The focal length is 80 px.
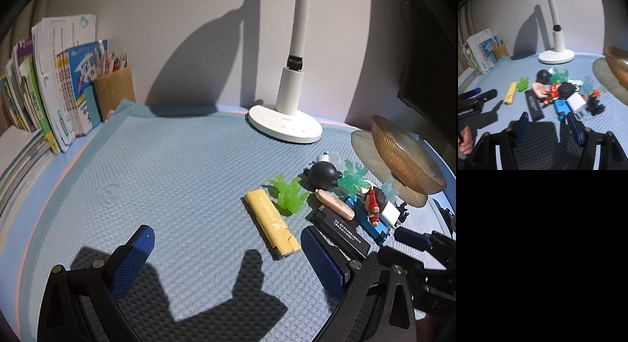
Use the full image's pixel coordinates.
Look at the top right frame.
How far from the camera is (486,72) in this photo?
1.493 ft

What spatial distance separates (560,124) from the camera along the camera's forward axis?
128 millimetres

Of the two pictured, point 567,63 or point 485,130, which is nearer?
point 485,130

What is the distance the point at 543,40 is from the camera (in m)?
0.401

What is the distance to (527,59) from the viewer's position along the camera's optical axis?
38.4 centimetres

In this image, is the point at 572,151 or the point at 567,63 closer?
the point at 572,151

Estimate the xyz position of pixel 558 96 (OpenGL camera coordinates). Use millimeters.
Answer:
(29, -20, -146)

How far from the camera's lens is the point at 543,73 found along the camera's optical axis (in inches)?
7.90

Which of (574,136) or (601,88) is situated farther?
(601,88)

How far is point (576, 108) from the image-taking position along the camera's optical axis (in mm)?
121

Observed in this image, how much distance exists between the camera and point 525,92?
0.622ft

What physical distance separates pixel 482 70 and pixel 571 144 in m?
0.601

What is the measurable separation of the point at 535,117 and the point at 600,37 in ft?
1.434

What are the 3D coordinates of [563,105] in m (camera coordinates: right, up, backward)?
(0.037, -0.038, -0.143)

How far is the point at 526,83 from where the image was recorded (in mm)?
217

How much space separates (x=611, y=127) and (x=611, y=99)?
7.0 cm

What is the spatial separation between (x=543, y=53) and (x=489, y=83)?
0.931 feet

